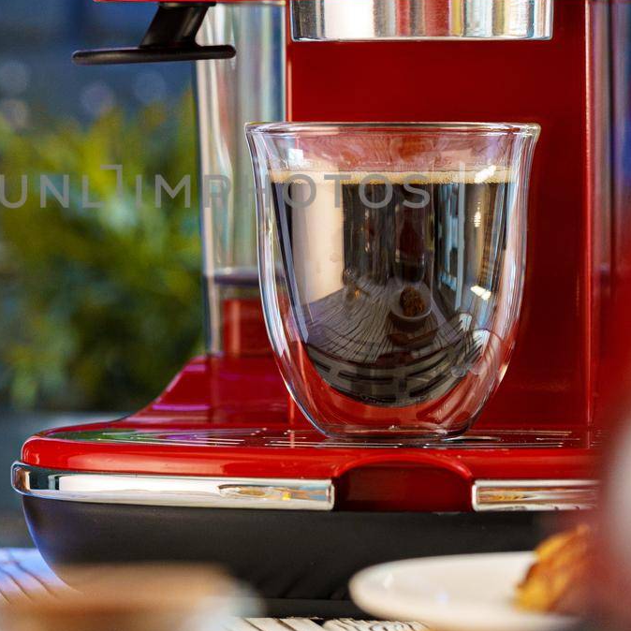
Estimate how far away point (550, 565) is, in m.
1.048
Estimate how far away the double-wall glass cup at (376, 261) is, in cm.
116.5
